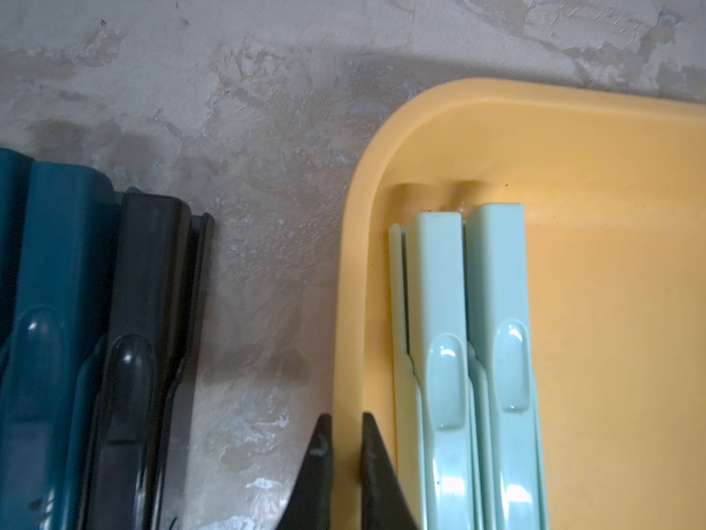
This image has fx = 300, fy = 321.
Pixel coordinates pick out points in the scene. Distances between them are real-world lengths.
**What distance separates the spot at pixel 674,96 from the spot at pixel 606,244? Answer in a sentence.**
The 3D distance between the spot at pixel 674,96 and the spot at pixel 606,244 comes to 12.2 centimeters.

**which of the spot at pixel 674,96 and the spot at pixel 606,244 does the camera see from farther away
Answer in a sentence.**
Of the spot at pixel 674,96 and the spot at pixel 606,244, the one with the larger depth is the spot at pixel 674,96.

**What distance separates the spot at pixel 66,481 from the camera? Answer in a sentence.**
In camera coordinates, the spot at pixel 66,481 has a depth of 10.0 centimeters.

**Tell me which of the spot at pixel 435,300 and the spot at pixel 536,40 is more distant from the lens. Answer in a sentence.**
Checking the spot at pixel 435,300 against the spot at pixel 536,40, the farther from the camera turns out to be the spot at pixel 536,40.

**i need the depth for the spot at pixel 507,474
Answer in a sentence.**
In camera coordinates, the spot at pixel 507,474 has a depth of 11.8 centimeters.

**does the camera sit more than 20 centimeters from the spot at pixel 539,175**
Nope.

**Using depth, how far is the spot at pixel 539,175 from the spot at pixel 507,474? Answer in a sentence.**
As the crow flies, the spot at pixel 539,175 to the spot at pixel 507,474 is 12.3 centimeters.

